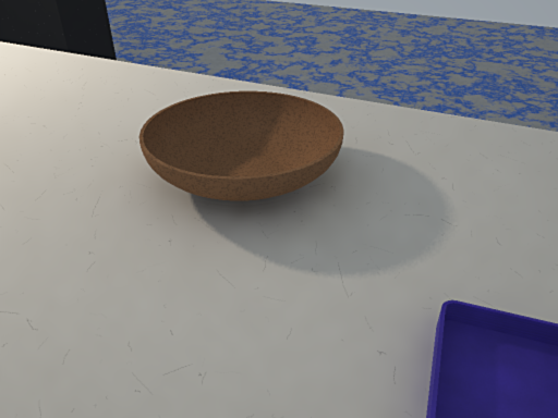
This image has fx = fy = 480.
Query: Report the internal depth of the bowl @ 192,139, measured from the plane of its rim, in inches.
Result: 2.2 in.
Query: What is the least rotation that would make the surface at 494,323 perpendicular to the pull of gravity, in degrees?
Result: 90°.
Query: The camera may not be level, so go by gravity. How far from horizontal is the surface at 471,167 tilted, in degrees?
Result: 0°.
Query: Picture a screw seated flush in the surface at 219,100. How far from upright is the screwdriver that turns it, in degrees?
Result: 80°.
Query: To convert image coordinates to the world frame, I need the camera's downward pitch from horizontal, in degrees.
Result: 34°.
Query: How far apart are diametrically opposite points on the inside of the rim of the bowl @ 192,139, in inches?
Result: 8.0 in.
